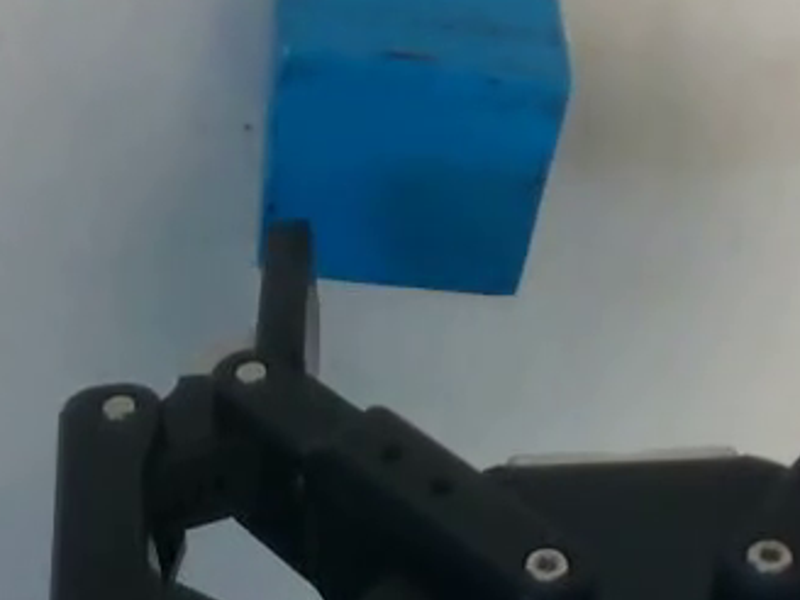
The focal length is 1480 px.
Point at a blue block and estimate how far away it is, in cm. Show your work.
Location: (415, 98)
Endpoints: (275, 86), (564, 112)
Size in the image = √((564 - 275)² + (112 - 86)²) = 290 px
Actual size ≈ 4.9 cm
Depth = focal length × actual size / size in the image = 1480 × 4.9 / 290 = 25.0 cm
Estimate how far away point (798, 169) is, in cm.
32.3
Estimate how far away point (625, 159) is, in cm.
32.1
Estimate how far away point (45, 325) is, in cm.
35.4
